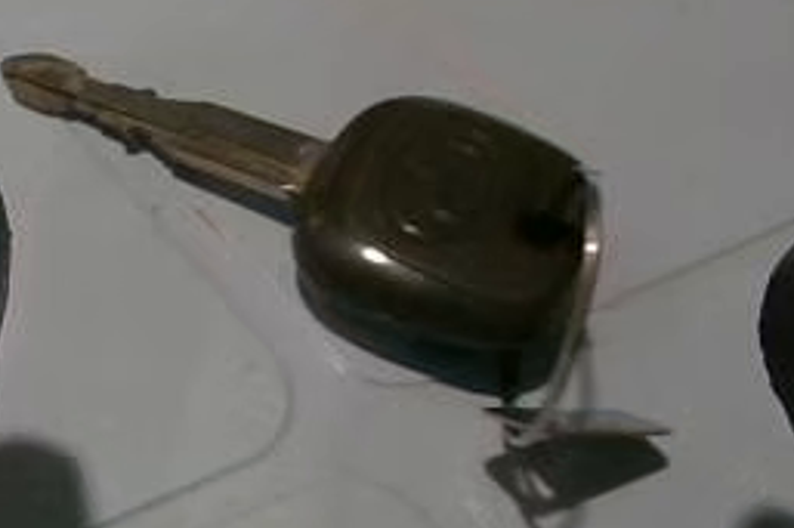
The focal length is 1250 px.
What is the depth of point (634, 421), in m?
0.137
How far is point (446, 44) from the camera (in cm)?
17.7
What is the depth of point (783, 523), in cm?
13.1
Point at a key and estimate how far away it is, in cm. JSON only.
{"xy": [437, 217], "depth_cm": 14.0}
